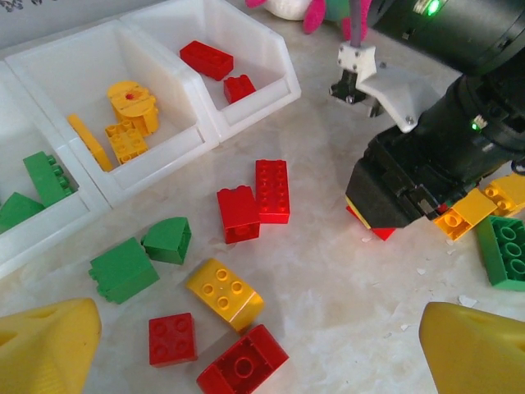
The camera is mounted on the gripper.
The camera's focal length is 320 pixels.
Q: To grab the green brick at pixel (504, 250), should the operator jog the gripper to the left or right, as seen in the camera image?
1) right
2) left
A: 1
Q: Which direction, right or left, must x grow across the image so that the green brick at pixel (504, 250) gets a smaller x than the yellow brick at pixel (224, 293)?
1) right
2) left
A: 2
Q: If a hand at the photo's centre retreats from the green block at pixel (123, 268), does it go right or left?
1) right
2) left
A: 1
Q: To stop the shorter red block at pixel (238, 211) from being pushed sideways into the green block at pixel (123, 268), which side of the shorter red block at pixel (238, 211) should a stopper go on, left or right, as the camera sees it?
1) right
2) left
A: 2
Q: Were the photo printed and hung upside down on a wall, which of the shorter red block at pixel (238, 211) or the yellow brick at pixel (224, 293) would be seen nearer the floor?
1) the yellow brick
2) the shorter red block
A: 2
